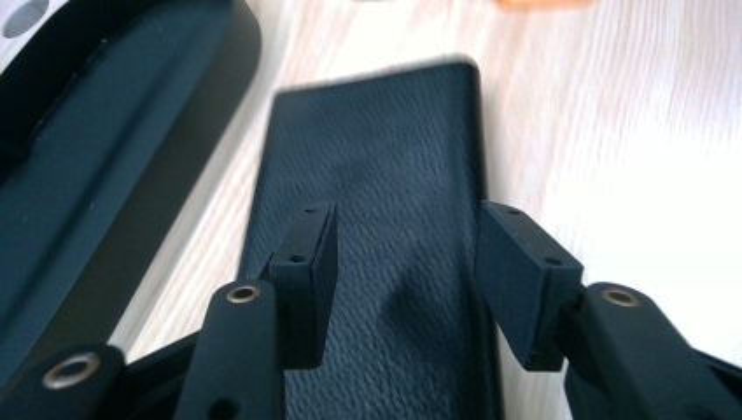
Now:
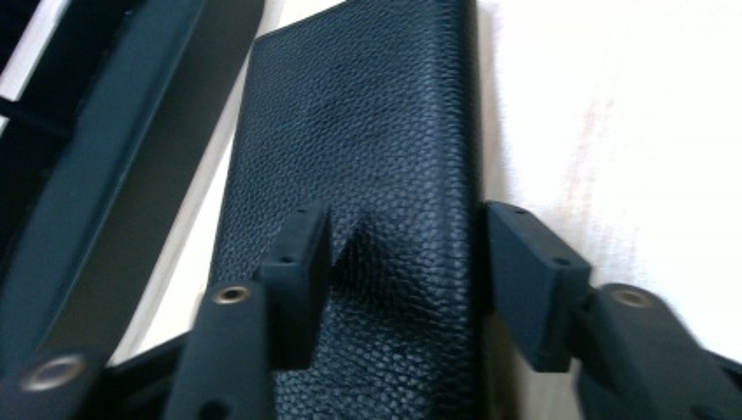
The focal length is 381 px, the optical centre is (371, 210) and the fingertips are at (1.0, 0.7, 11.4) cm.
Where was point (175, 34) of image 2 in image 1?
[162, 67]
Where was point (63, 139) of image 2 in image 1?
[15, 159]
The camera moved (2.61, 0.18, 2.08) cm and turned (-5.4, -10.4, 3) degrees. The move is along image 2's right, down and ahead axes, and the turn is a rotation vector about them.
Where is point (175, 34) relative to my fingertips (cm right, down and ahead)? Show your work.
In image 1: (162, 67)
Lens distortion: small
Without the rotation = (162, 67) rotated by (5.4, 10.4, -3) degrees = (231, 47)
Disparity in x = 231 - 175 = 56 px
Pixels from centre = 231 - 371 = -140 px
Depth = (focal length * move right - pixels from centre * move ahead) / disparity = (381 * 2.61 - (-140) * 2.08) / 56 = (994.41 - (-291.2)) / 56 = 1285.61 / 56 = 23.0 cm
Right of the camera ~ -12.0 cm
Down from the camera ~ -10.7 cm
From the fingertips = (right, down, depth) - fingertips = (-12.0, -10.7, 23.0) - (1.0, 0.7, 11.4) = (-13.0, -11.4, 11.6) cm
Between the fingers? no
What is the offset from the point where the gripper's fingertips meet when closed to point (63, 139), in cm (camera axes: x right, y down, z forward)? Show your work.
In image 1: (15, 159)
Lens distortion: small
Without the rotation = (15, 159) rotated by (5.4, 10.4, -3) degrees = (121, 146)
Disparity in x = 121 - 63 = 58 px
Pixels from centre = 121 - 371 = -250 px
Depth = (focal length * move right - pixels from centre * move ahead) / disparity = (381 * 2.61 - (-250) * 2.08) / 58 = (994.41 - (-520)) / 58 = 1514.41 / 58 = 26.1 cm
Right of the camera ~ -21.3 cm
Down from the camera ~ -4.9 cm
From the fingertips = (right, down, depth) - fingertips = (-21.3, -4.9, 26.1) - (1.0, 0.7, 11.4) = (-22.3, -5.6, 14.7) cm
Between the fingers? no
